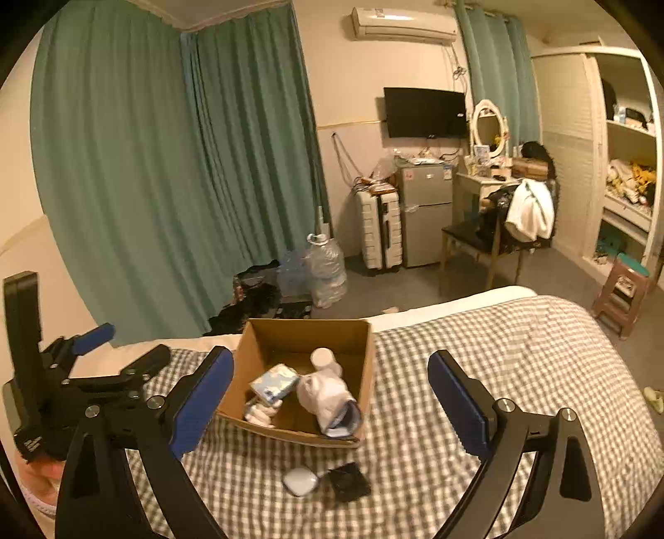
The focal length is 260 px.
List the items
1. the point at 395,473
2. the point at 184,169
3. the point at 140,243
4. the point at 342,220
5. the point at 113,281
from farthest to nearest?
1. the point at 342,220
2. the point at 184,169
3. the point at 140,243
4. the point at 113,281
5. the point at 395,473

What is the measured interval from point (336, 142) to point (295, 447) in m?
1.921

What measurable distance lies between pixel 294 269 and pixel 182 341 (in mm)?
1166

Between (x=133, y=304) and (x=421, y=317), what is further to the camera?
(x=133, y=304)

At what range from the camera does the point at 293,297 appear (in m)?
1.789

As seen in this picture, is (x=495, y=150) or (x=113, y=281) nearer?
(x=113, y=281)

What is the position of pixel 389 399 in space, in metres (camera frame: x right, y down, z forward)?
(0.092, 0.190, 0.360)

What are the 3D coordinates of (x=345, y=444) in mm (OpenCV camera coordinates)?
(19, 216, 281)

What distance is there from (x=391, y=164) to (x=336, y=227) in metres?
0.685

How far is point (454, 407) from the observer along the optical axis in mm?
82

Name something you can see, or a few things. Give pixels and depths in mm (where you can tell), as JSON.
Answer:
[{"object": "white sock", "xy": [328, 398], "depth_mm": 288}, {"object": "blue floral tissue pack", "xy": [275, 384], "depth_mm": 375}, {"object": "white bottle", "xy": [325, 359], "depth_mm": 348}, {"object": "cardboard box", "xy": [365, 373]}, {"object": "small white plush toy", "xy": [260, 411], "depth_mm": 359}]

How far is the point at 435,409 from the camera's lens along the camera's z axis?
33.0 centimetres

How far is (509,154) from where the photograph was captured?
1.634m

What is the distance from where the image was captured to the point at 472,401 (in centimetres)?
7.2

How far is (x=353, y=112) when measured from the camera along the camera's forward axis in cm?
163.1

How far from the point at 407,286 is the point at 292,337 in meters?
1.419

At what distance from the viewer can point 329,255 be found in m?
1.568

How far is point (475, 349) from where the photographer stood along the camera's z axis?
1.314 feet
